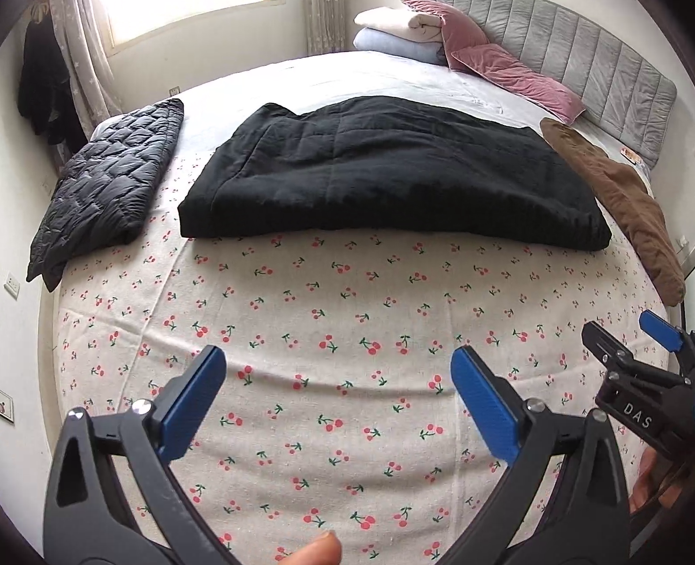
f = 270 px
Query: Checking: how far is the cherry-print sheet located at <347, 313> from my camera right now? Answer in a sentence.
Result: Along the camera's viewing axis, the cherry-print sheet located at <347, 313> is 0.250 m out.
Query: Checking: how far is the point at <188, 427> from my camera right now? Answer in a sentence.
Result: Along the camera's viewing axis, the point at <188, 427> is 0.073 m out.
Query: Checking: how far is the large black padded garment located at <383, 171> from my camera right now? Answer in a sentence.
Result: Along the camera's viewing axis, the large black padded garment located at <383, 171> is 0.292 m out.
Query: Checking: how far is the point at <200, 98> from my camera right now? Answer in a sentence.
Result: Along the camera's viewing axis, the point at <200, 98> is 0.690 m out.
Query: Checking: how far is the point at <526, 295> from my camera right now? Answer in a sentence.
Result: Along the camera's viewing axis, the point at <526, 295> is 0.267 m out.
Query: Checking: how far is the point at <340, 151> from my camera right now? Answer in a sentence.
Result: Along the camera's viewing axis, the point at <340, 151> is 0.329 m out.
